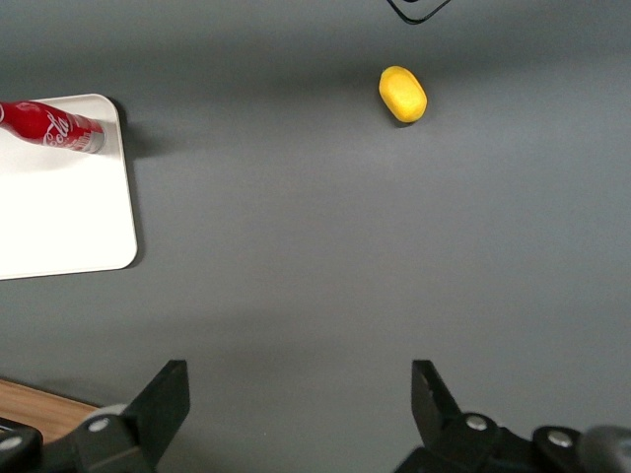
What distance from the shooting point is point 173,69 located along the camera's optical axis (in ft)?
1.87

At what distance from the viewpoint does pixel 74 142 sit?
534 millimetres

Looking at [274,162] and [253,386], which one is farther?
[253,386]

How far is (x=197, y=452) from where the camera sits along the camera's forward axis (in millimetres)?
640

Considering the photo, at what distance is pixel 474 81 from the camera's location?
0.57 metres

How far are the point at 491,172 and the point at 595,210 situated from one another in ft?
0.57

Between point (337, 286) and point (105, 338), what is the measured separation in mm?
393

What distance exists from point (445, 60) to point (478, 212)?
0.768 feet

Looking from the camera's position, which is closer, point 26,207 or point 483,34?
point 483,34

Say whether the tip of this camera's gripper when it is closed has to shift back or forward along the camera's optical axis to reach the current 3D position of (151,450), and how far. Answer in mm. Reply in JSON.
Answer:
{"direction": "back", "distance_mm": 42}

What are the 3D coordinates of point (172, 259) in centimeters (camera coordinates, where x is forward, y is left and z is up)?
(60.4, 23.6, -3.6)

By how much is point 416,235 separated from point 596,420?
43.5 cm

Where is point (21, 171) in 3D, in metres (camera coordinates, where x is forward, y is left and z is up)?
(0.590, 0.469, 0.102)

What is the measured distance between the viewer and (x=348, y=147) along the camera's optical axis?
57.9 centimetres

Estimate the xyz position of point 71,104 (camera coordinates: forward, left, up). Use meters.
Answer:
(0.576, 0.380, 0.203)

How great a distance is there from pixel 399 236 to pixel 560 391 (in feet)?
1.22

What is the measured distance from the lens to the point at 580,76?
1.847 feet

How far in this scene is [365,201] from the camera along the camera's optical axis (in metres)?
0.59

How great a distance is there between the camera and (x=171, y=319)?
0.61m

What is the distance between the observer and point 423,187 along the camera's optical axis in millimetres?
584

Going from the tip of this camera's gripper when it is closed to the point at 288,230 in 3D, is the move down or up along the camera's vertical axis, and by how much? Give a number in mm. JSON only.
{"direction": "up", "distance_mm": 64}

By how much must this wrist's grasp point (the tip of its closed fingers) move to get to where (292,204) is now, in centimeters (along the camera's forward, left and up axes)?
(43.5, 3.3, 10.4)

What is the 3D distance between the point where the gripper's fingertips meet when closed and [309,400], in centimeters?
51.8

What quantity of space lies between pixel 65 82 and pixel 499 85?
0.66m

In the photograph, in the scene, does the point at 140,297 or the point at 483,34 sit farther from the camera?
the point at 140,297
